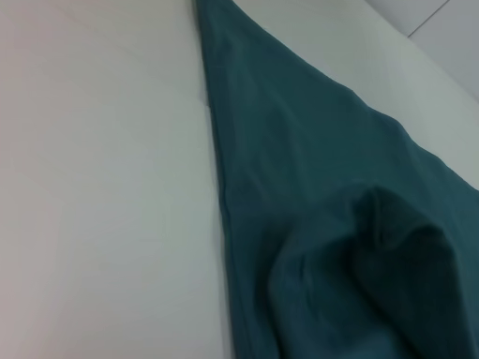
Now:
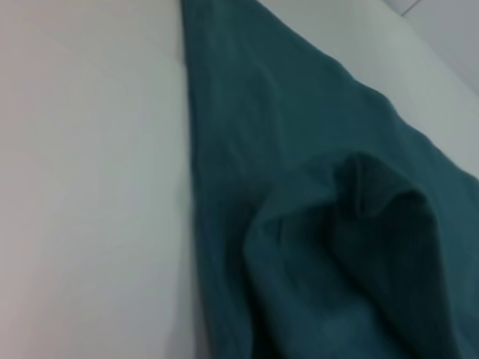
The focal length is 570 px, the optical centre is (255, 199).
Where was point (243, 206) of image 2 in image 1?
[270, 241]
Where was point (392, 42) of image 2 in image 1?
[400, 65]
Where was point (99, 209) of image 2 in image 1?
[140, 252]
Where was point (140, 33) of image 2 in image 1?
[166, 78]
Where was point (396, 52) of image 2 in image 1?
[405, 74]
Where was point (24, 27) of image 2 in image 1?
[64, 82]
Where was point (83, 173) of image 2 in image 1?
[124, 219]
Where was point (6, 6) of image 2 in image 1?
[46, 62]
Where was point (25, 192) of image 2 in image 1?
[75, 241]
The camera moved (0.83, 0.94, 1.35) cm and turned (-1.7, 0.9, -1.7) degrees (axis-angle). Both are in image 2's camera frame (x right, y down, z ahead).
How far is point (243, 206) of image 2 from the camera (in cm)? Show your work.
In image 1: (270, 241)
Lens distortion: small
Without the rotation = (270, 241) rotated by (1.7, -0.9, 1.7) degrees = (260, 224)
Disparity in y = 224 - 206 = 18 px
Pixels from centre = 224 - 199 = 25 px
Depth = (focal length * move down - pixels from centre * move ahead) / disparity = (570 * 0.94 - 25 * 1.35) / 18 = (535.8 - 33.75) / 18 = 502.05 / 18 = 27.9 cm
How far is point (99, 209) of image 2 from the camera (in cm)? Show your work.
In image 1: (140, 252)
Lens distortion: small
Without the rotation = (140, 252) rotated by (1.7, -0.9, 1.7) degrees = (130, 232)
Disparity in x = 130 - 99 = 31 px
Pixels from centre = 130 - 255 = -125 px
Depth = (focal length * move right - pixels from centre * move ahead) / disparity = (570 * 0.83 - (-125) * 1.35) / 31 = (473.1 - (-168.75)) / 31 = 641.85 / 31 = 20.7 cm
